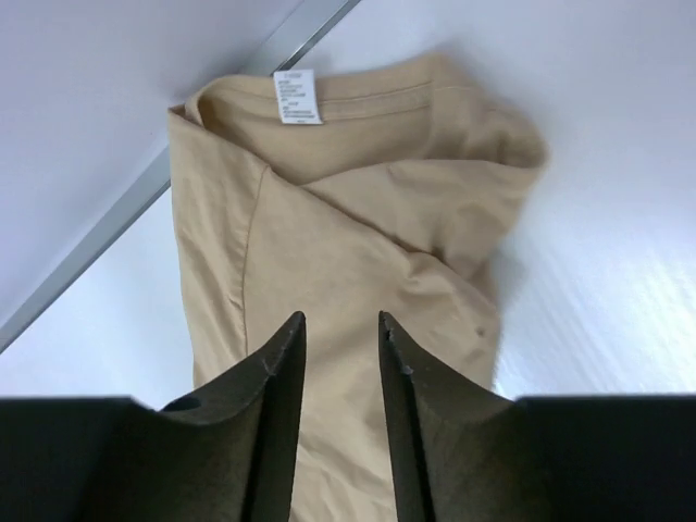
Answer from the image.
The distance between the camera and point (583, 131) comes out to 20.1 centimetres.
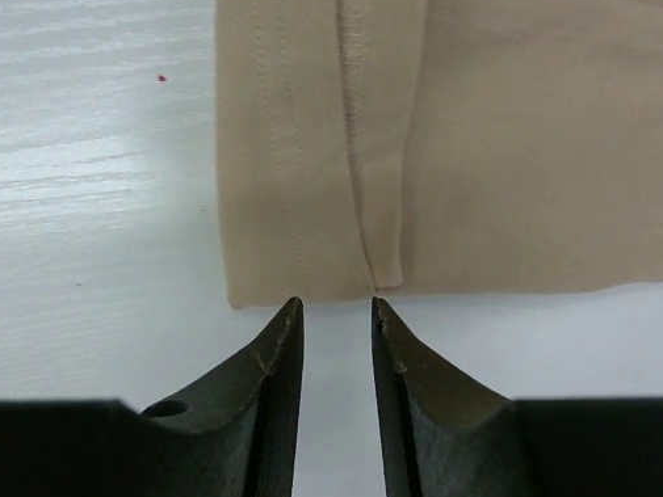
The distance between the camera and point (210, 137) comes out to 16.2 centimetres.
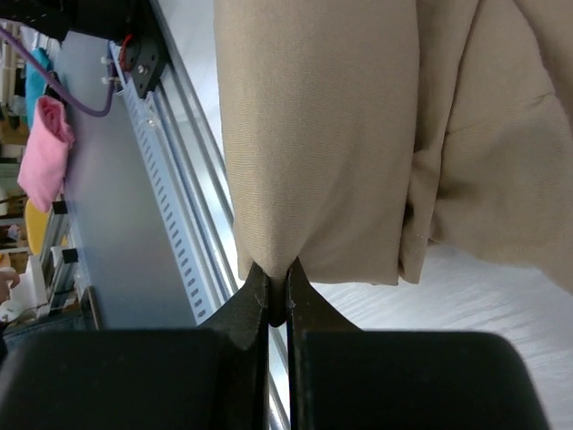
The distance between the camera and point (256, 327) comes out to 7.9 centimetres.
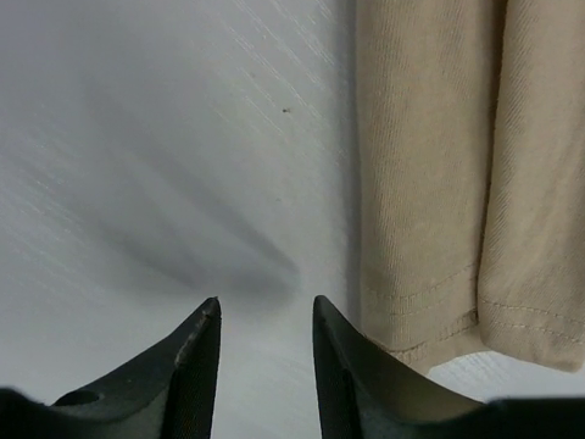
The distance between the camera and point (31, 109) comes out to 11.6 centimetres.
